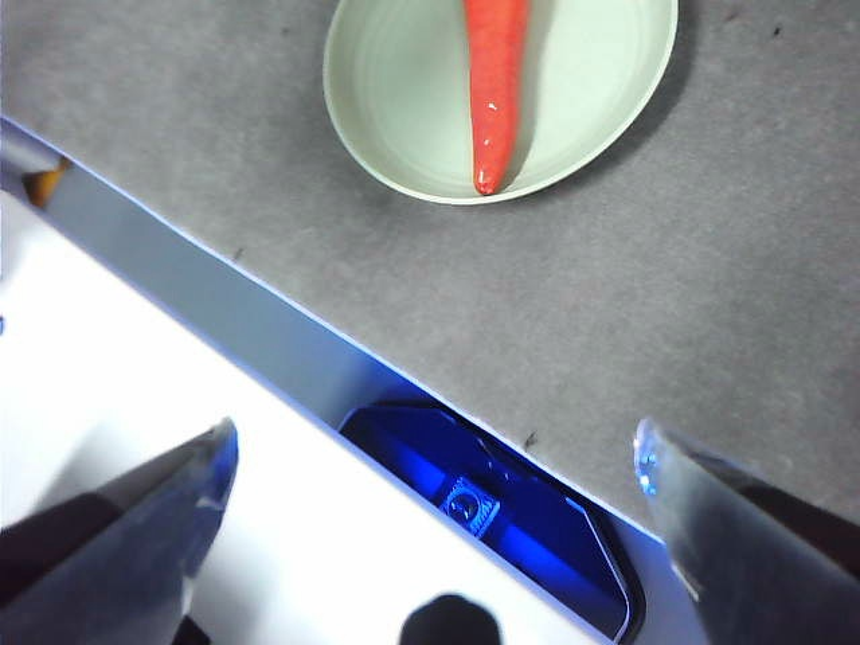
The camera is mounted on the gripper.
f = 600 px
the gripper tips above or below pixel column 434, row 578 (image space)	Above.
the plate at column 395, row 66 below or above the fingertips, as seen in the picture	Above.
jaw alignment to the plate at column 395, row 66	Left: 2.8 cm, then up: 8.3 cm.
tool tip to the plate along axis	29.9 cm.
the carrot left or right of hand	Right.
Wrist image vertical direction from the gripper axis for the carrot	Up.
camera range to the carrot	32.5 cm.
